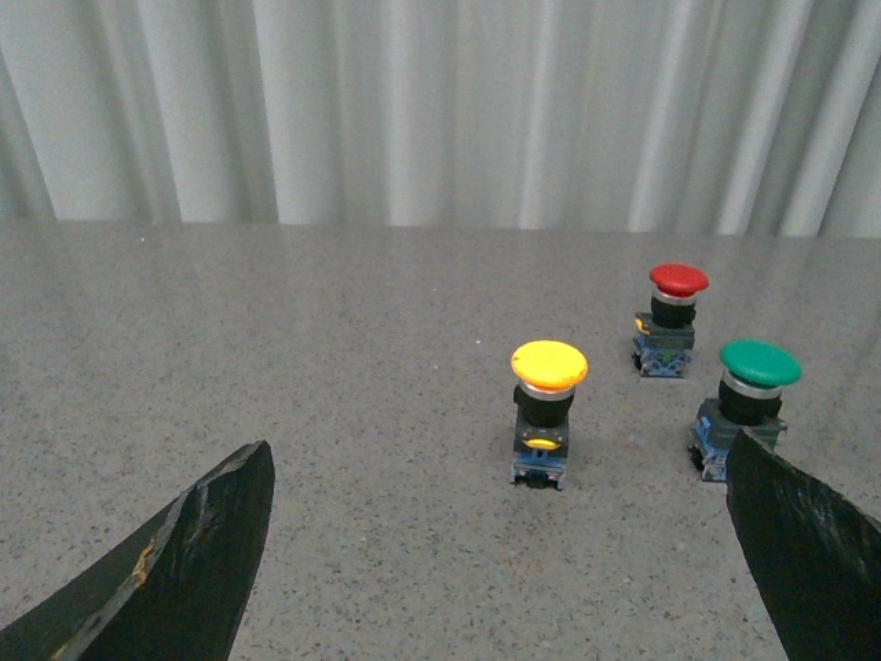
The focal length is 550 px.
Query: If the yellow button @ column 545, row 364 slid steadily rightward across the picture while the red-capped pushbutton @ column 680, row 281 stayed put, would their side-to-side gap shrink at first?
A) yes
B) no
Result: A
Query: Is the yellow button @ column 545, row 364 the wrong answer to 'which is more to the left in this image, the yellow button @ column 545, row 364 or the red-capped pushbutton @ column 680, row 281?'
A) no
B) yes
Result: A
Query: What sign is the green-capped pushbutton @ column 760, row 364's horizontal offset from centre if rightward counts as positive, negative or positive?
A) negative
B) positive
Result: B
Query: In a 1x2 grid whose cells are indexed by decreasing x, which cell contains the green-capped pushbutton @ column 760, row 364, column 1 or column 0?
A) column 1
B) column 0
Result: B
